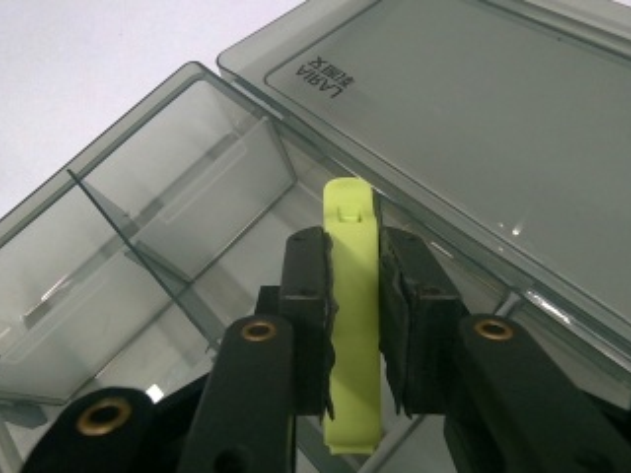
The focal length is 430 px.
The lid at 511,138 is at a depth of 0.168 m.
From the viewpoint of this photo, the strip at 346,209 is 0.093 m away.
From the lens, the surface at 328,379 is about 0.082 m away.
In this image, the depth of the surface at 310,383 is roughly 0.073 m.
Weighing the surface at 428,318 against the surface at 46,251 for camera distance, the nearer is the surface at 428,318.
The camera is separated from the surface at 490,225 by 0.154 m.
